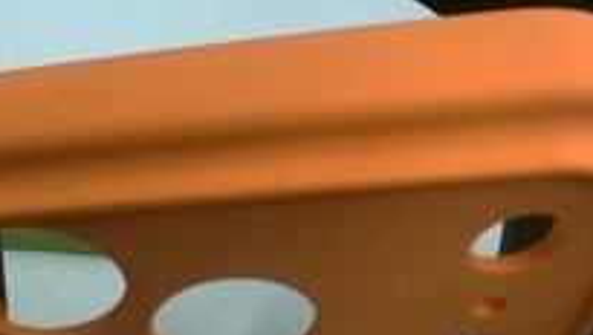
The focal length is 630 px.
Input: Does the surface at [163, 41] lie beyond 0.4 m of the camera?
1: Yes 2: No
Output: 2
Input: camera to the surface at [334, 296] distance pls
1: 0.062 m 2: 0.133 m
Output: 1
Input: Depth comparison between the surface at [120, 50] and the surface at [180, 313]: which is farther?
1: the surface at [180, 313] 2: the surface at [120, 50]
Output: 2
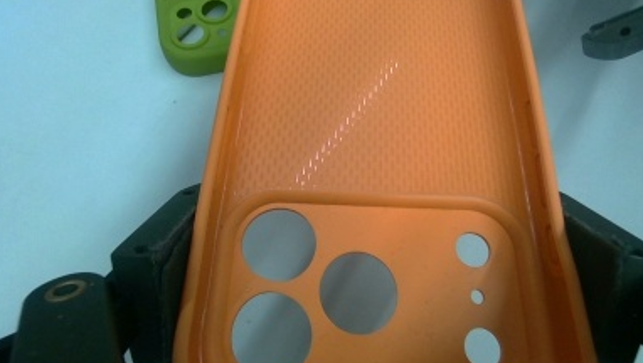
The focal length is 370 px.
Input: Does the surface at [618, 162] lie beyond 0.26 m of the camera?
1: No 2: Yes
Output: 1
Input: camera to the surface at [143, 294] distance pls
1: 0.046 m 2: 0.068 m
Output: 2
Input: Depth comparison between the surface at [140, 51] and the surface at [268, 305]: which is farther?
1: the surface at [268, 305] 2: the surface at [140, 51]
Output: 2
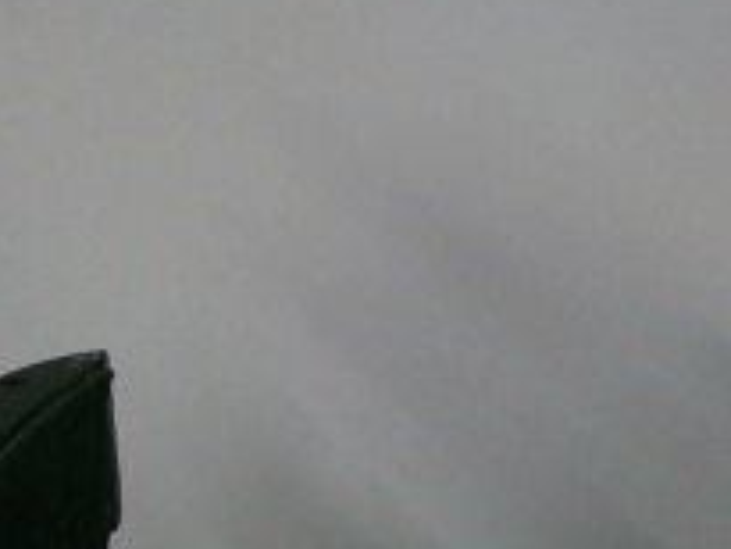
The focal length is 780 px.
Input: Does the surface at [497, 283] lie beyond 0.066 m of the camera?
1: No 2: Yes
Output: 2
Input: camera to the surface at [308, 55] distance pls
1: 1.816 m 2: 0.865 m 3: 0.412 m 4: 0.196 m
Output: 4
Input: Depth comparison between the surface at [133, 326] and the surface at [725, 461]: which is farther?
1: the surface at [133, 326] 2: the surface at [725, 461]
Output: 1
